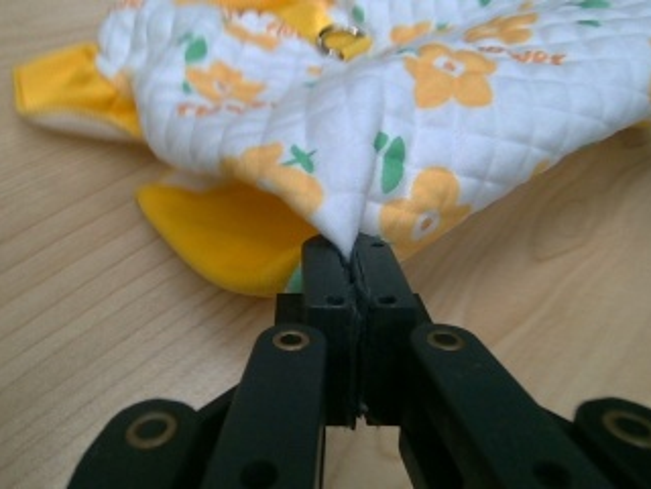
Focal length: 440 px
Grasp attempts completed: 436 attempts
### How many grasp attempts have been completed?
A total of 436 grasp attempts have been completed.

### Length of the straight line joining the surface at 627,166 and the quilted cloth seen at 375,153 in inches? Number only.
7.1

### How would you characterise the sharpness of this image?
Slightly soft and grainy.

### Quick one: depth of the surface at 446,469 in inches? Number only.
2.6

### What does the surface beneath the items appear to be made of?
Light-coloured wood or wood-effect laminate.

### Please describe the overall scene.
A black gripper is pinching the edge of a white quilted fabric item decorated with orange flowers and green leaves. The item has yellow trim and a small metal ring, and it lies on a light wood-grain surface.

### how much farther is the surface at 218,388 compared to the surface at 300,345
I need it in inches. Number only.
2.5

### How much further away from here is the quilted cloth seen at 375,153 than the surface at 446,333 in inches? Number only.
1.0

